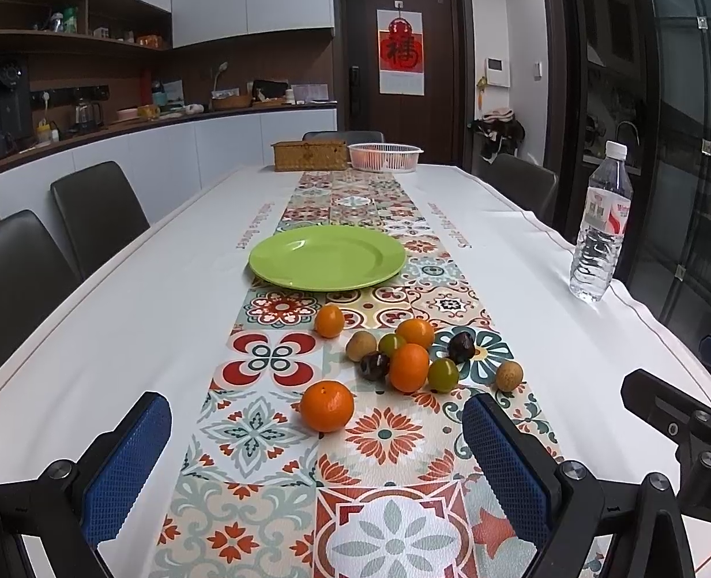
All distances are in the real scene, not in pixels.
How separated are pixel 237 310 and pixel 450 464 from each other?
0.287 m

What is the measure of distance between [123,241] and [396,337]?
1.112 metres

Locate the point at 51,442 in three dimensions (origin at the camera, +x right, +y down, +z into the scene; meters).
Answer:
(-0.257, 0.133, 0.199)

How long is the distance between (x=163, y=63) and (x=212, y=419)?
2.615 metres

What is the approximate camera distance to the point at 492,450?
0.292ft

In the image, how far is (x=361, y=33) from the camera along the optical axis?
6.765 ft

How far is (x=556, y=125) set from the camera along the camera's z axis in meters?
1.666

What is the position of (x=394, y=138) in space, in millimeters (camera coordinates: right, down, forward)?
(304, -1105, 2453)

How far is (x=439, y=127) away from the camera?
7.933 feet

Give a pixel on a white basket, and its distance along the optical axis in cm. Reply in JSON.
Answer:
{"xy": [384, 157], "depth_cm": 110.7}

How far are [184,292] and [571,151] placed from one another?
7.110ft

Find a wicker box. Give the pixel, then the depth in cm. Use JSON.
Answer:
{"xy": [309, 156], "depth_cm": 115.3}

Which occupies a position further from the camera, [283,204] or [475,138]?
[475,138]

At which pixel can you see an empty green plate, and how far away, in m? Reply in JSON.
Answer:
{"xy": [327, 256], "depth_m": 0.515}

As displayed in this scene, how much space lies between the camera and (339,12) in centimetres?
180.8

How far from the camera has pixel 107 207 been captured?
0.970 m

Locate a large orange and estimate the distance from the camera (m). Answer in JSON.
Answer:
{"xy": [327, 405], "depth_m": 0.239}

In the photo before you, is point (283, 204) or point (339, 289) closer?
point (339, 289)

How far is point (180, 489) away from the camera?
0.194 metres

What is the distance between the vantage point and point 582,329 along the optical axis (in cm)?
37.3

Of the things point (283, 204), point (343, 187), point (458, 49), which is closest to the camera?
point (283, 204)

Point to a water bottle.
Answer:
[601, 229]
